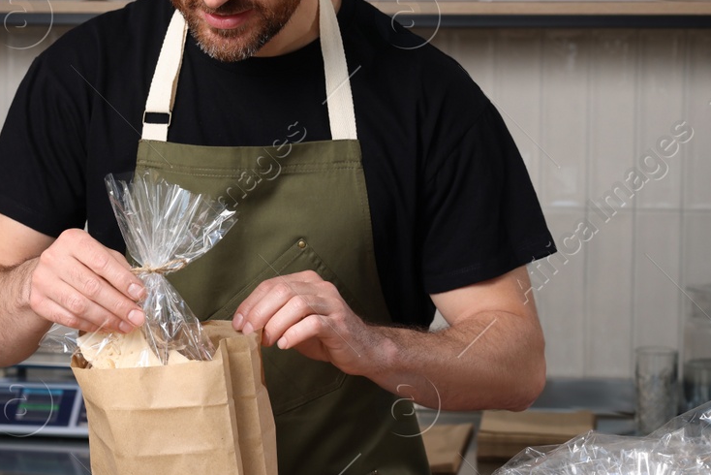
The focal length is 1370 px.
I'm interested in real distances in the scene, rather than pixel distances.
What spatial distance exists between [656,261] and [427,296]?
4.16ft

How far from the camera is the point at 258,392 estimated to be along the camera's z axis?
44.5 inches

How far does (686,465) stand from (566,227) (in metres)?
1.68

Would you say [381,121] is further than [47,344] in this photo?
Yes

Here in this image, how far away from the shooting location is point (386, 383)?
1.37 m

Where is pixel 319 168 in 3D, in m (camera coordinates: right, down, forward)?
(-0.04, -0.08, 1.61)

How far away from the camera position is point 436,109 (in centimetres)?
164

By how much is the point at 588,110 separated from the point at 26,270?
66.1 inches

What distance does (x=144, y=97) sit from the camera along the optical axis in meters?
1.63

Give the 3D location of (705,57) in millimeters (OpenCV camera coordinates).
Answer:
(687, -356, 2792)

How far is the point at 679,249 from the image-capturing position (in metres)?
2.85

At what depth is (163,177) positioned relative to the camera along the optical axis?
1.60 m

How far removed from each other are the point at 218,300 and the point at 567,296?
140 cm

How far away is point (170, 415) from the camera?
1091mm

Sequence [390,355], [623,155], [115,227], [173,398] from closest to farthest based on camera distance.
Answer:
1. [173,398]
2. [390,355]
3. [115,227]
4. [623,155]

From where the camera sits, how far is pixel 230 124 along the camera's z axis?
163 cm

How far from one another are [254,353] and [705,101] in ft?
6.13

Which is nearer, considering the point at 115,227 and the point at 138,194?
the point at 138,194

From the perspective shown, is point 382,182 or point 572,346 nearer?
point 382,182

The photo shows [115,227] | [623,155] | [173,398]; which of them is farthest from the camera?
[623,155]

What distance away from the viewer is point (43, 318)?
4.29ft

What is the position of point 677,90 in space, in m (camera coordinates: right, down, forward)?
(0.64, -0.29, 2.80)

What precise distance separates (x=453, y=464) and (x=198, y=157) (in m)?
0.99
